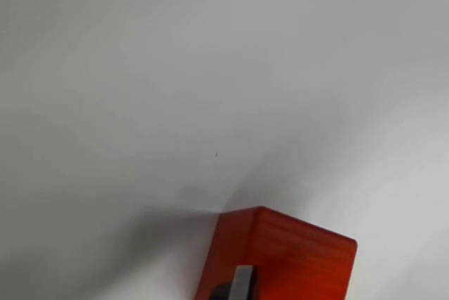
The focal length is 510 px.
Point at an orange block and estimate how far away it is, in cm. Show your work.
Location: (302, 289)
Edges: (207, 255), (345, 298)
Apparent span = sqrt((345 - 207)**2 + (298 - 255)**2) = 145 px
True span ~ 6.5 cm
Distance from the camera = focal length * true span / apparent span = 510 * 6.5 / 145 = 22.9 cm
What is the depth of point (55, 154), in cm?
21.1
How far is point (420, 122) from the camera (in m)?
0.301
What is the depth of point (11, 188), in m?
0.204
